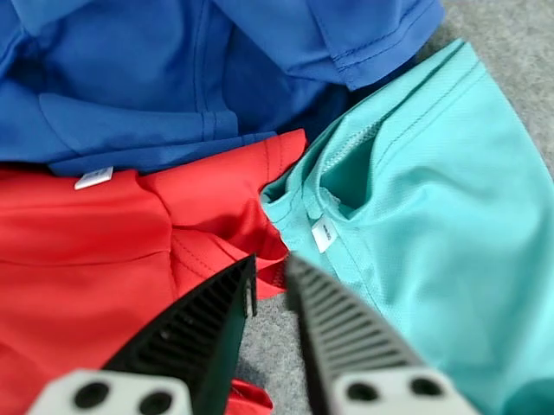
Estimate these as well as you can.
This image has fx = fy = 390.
| the red shirt located at (96, 243) observed depth (inches) | 6.3 |
| depth excess of pixel (359, 95) over pixel (191, 205) (inches) | 1.1 |
| the small white label located at (325, 234)–the blue shirt located at (174, 78) distance (inches) | 4.0 |
| the blue shirt located at (174, 78) depth (inches) | 7.1 |
| farther from lens, the small white label located at (325, 234) or pixel (172, 391) | small white label located at (325, 234) |
